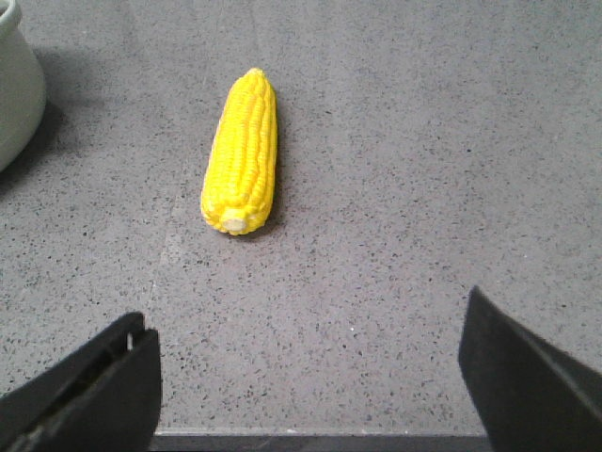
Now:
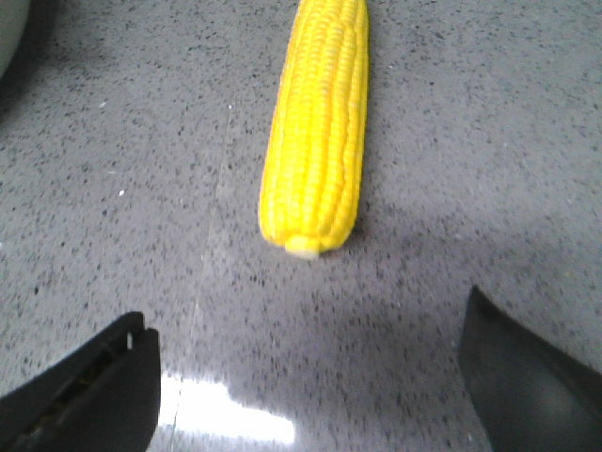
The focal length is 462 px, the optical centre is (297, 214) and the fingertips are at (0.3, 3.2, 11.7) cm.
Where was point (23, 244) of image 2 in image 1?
[18, 261]
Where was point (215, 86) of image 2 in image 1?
[173, 152]
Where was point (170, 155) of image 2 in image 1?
[138, 194]
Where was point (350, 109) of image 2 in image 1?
[262, 135]
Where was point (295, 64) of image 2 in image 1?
[224, 117]
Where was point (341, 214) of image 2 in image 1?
[258, 188]
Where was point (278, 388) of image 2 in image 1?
[220, 332]
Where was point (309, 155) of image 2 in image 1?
[233, 156]
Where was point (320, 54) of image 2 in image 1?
[240, 108]
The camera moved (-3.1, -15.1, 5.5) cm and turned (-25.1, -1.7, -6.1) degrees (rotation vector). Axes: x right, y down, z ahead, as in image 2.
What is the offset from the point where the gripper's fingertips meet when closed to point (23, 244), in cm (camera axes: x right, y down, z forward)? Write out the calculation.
Match in image 1: (18, 261)
Lens distortion: small
Without the rotation = (18, 261) rotated by (25.1, 1.7, 6.1) degrees = (26, 22)
Disparity in y = 22 − 244 = -222 px
Pixels from centre = 22 − 214 = -192 px
Depth = (focal length × move down − pixels from centre × move ahead) ÷ disparity = (462 × (-15.1) − (-192) × 5.5) ÷ (-222) = (-6976.2 − (-1056)) ÷ (-222) = -5920.2 ÷ (-222) = 26.7 cm
Right of the camera = (x − centre x) × depth ÷ focal length = (23 − 297) × 26.7 ÷ 462 = -15.8 cm
Down from the camera = (y − centre y) × depth ÷ focal length = (244 − 214) × 26.7 ÷ 462 = 1.7 cm
From the fingertips = (right, down, depth) − fingertips = (-15.8, 1.7, 26.7) − (0.3, 3.2, 11.7) = (-16.1, -1.5, 15.0) cm
Between the fingers? no
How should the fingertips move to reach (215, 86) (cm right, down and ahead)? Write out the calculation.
Match in image 1: (173, 152)
Lens distortion: small
Without the rotation = (173, 152) rotated by (25.1, 1.7, 6.1) degrees = (187, -97)
Disparity in y = -97 − 86 = -183 px
Pixels from centre = -97 − 214 = -311 px
Depth = (focal length × move down − pixels from centre × move ahead) ÷ disparity = (462 × (-15.1) − (-311) × 5.5) ÷ (-183) = (-6976.2 − (-1710.5)) ÷ (-183) = -5265.7 ÷ (-183) = 28.8 cm
Right of the camera = (x − centre x) × depth ÷ focal length = (215 − 297) × 28.8 ÷ 462 = -5.1 cm
Down from the camera = (y − centre y) × depth ÷ focal length = (86 − 214) × 28.8 ÷ 462 = -8.0 cm
From the fingertips = (right, down, depth) − fingertips = (-5.1, -8.0, 28.8) − (0.3, 3.2, 11.7) = (-5.4, -11.2, 17.1) cm
Between the fingers? no
